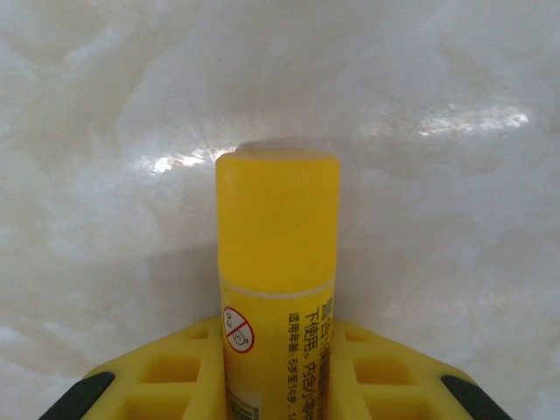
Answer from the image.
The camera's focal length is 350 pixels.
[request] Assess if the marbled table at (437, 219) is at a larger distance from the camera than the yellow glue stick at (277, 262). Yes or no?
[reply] Yes
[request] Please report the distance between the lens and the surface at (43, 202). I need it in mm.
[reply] 89 millimetres
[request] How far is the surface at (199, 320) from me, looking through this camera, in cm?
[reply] 9.6 centimetres
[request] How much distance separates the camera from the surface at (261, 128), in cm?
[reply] 8.2 centimetres
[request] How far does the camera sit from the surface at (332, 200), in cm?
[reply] 6.6 centimetres
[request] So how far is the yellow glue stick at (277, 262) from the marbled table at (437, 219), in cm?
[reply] 4.6 centimetres
